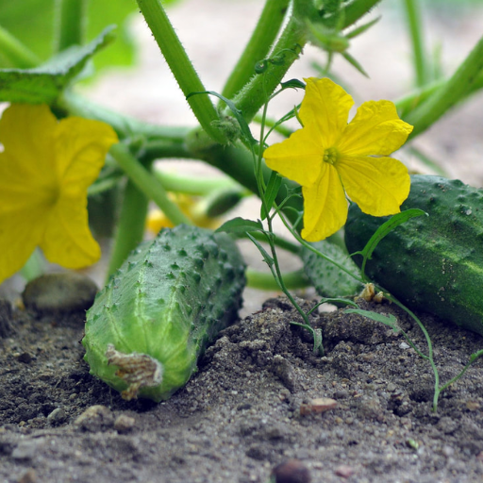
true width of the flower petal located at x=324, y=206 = 1.3 cm
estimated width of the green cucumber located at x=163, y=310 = 3.4 cm
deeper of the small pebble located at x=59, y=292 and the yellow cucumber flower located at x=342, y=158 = the small pebble
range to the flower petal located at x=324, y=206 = 28.0 cm
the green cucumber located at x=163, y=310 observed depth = 26.6 cm
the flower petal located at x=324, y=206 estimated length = 2.3 cm
